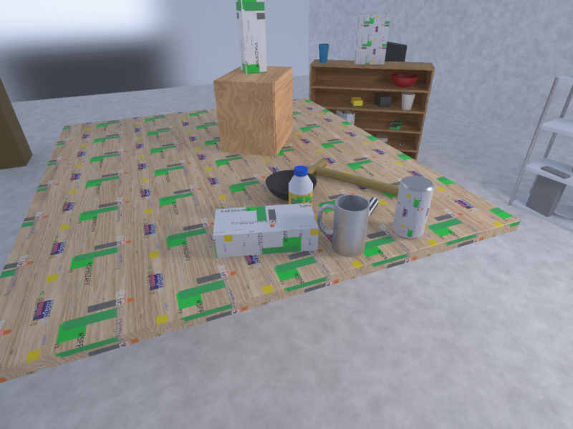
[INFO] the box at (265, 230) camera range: 70 cm
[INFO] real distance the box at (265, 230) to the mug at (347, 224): 16 cm
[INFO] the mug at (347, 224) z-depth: 67 cm
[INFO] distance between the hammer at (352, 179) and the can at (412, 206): 27 cm
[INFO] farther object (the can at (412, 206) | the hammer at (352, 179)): The hammer
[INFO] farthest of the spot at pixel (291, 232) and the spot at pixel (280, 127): The spot at pixel (280, 127)
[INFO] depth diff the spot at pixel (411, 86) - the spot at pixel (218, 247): 162 cm
